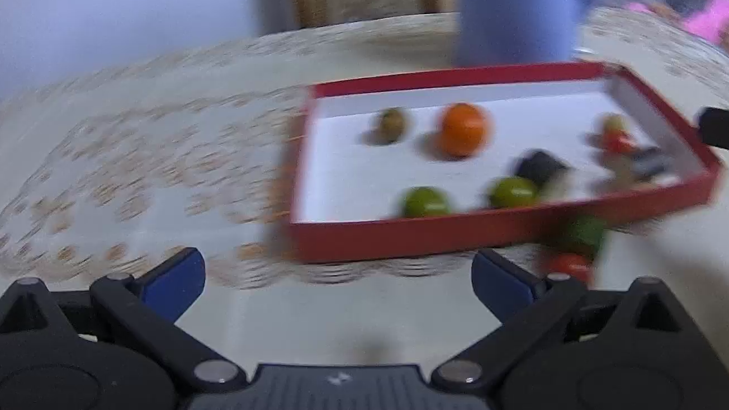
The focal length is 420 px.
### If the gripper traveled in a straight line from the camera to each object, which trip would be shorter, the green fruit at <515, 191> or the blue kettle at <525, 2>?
the green fruit

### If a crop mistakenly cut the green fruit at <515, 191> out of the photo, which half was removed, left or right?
right

